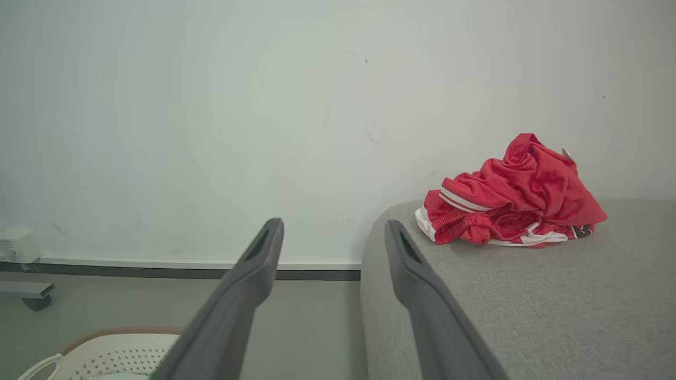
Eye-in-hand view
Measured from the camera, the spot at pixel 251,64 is 54 cm away.
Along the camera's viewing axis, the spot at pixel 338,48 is 53 cm out.
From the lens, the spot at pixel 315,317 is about 69 cm away.
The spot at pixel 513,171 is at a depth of 32 cm.
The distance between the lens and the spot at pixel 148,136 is 61 cm.
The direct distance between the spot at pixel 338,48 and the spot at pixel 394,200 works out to 37 cm.
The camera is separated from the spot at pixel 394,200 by 68 cm.
